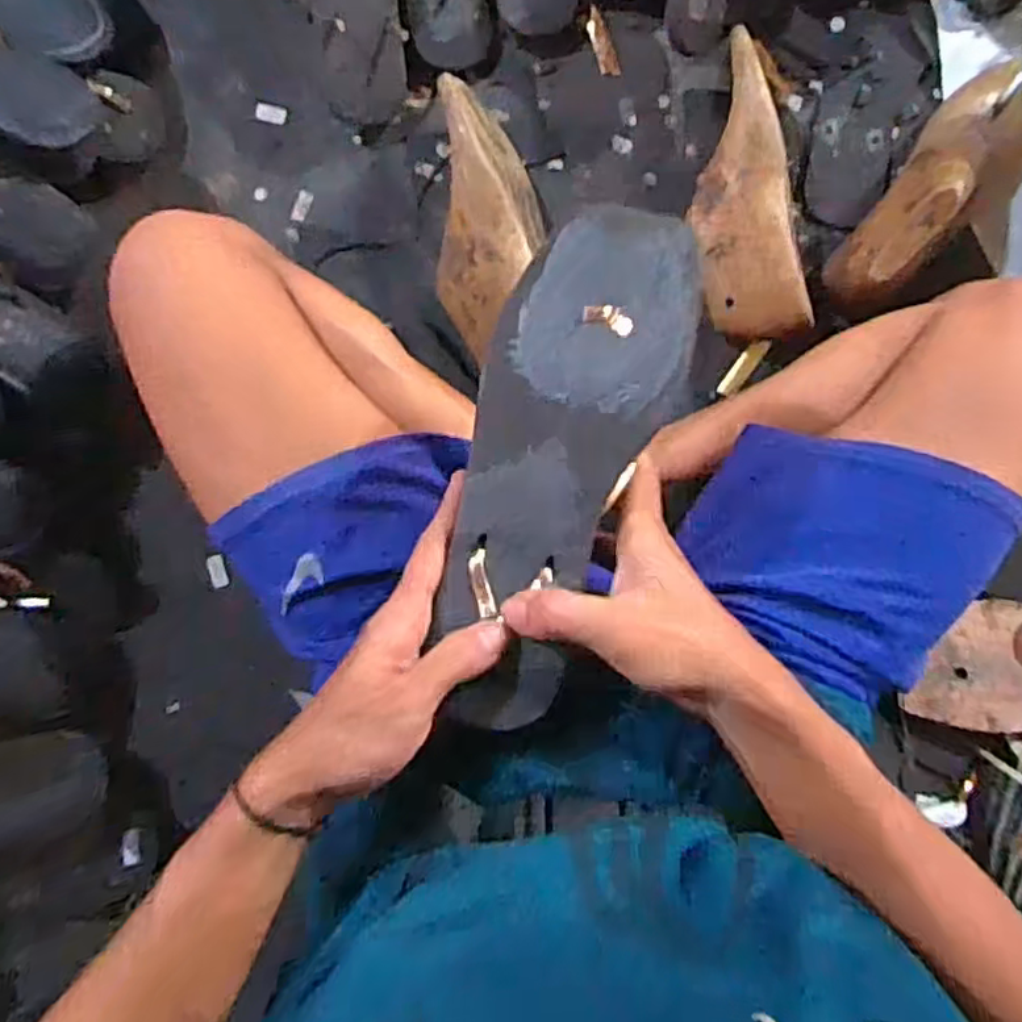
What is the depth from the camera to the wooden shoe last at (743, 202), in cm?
63.1
